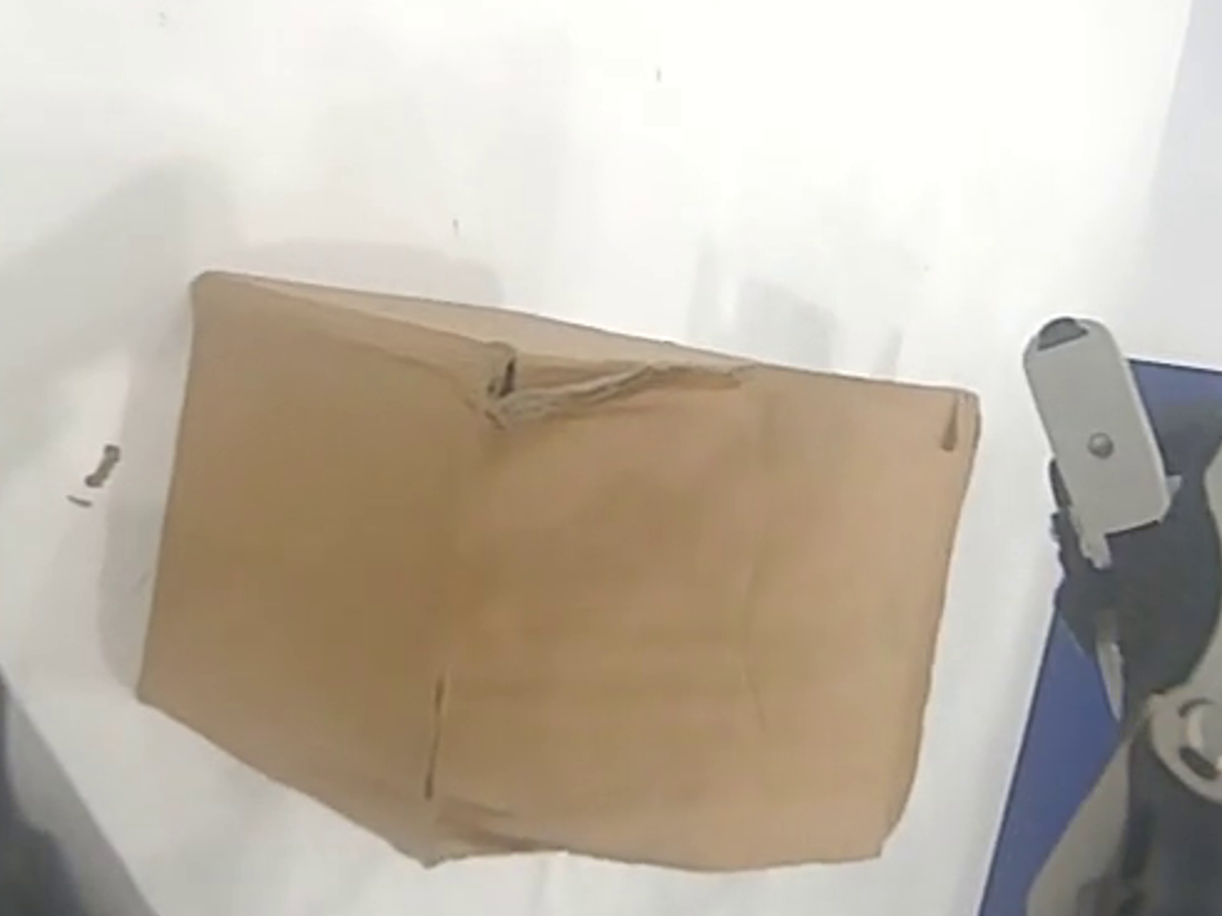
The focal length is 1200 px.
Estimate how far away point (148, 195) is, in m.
0.206
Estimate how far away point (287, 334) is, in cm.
19.1
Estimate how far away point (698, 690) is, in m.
0.175
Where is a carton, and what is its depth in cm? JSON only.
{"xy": [541, 621], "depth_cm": 16.4}
